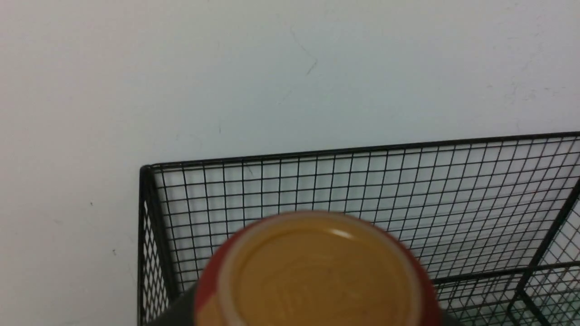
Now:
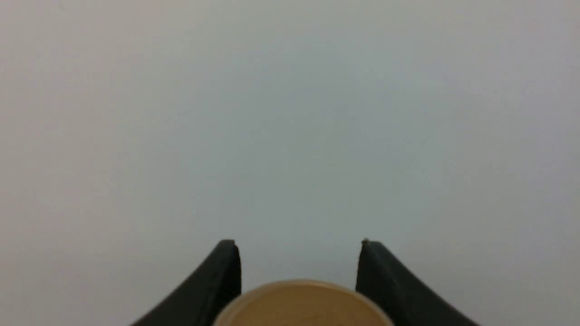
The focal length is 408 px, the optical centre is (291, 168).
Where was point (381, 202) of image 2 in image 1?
out of view
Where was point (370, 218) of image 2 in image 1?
out of view
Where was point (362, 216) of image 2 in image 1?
out of view
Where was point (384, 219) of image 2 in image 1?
out of view
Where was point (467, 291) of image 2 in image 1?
out of view
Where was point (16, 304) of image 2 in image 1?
out of view
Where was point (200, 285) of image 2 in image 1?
on the gripper
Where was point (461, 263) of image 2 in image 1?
out of view
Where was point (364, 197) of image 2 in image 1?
out of view
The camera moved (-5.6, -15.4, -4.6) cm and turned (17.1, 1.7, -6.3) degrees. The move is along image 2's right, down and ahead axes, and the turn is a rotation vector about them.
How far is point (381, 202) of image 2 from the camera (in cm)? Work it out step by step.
Same point in image 1: out of view, so can't triangulate
Depth by eye ≈ 24.8 cm
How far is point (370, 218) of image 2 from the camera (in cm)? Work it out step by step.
Same point in image 1: out of view, so can't triangulate
Depth by eye ≈ 24.9 cm
